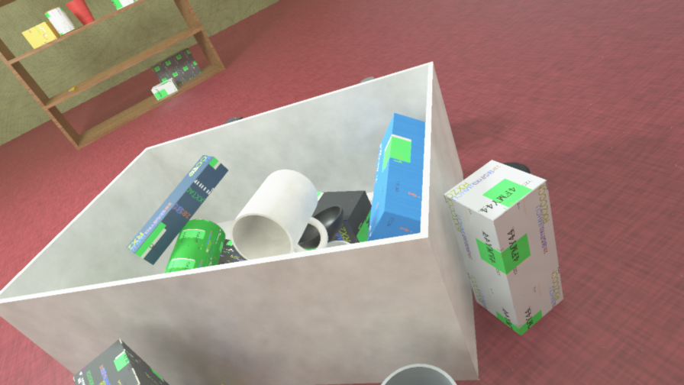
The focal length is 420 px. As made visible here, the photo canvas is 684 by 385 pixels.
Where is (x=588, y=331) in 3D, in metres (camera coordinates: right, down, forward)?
(0.271, 0.153, 0.465)

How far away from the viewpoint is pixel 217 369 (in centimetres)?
56.2

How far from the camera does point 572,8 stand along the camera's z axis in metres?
1.194

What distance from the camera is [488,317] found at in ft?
1.720

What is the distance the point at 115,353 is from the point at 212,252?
0.721 ft

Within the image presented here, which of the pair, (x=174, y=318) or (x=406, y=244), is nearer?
(x=406, y=244)

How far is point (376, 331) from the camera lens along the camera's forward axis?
1.468 feet

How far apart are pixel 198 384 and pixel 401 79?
1.810 feet

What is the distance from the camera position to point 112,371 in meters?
0.469

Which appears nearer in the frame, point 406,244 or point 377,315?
point 406,244

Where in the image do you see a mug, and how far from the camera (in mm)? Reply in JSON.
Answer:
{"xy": [282, 206], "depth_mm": 523}

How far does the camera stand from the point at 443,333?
1.406 ft

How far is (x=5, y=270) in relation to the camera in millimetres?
1228

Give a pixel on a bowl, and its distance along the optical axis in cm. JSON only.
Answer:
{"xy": [326, 220], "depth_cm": 67.7}

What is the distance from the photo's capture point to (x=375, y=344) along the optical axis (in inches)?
18.17

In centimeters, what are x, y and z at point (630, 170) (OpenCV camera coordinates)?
(43.0, -3.2, 62.9)

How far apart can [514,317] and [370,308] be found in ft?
0.572

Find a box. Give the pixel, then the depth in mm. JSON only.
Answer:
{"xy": [177, 209], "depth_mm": 690}

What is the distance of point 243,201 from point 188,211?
8.34 inches

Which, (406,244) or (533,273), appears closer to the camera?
(406,244)
